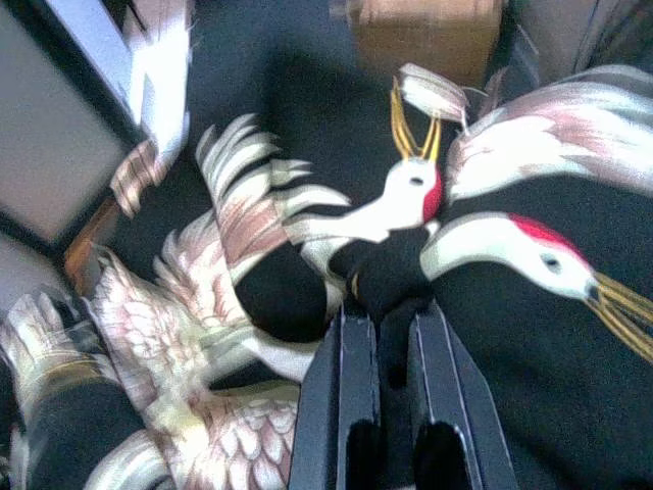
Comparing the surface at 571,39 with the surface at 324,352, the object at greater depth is the surface at 571,39.
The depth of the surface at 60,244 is 84.6 centimeters.
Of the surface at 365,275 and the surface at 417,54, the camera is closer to the surface at 365,275.
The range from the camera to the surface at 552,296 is 10.8 centimeters.
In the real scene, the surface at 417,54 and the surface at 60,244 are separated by 84.7 centimeters, point to point.
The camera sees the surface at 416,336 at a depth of 8.1 centimeters.
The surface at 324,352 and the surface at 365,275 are 2.4 centimeters apart.
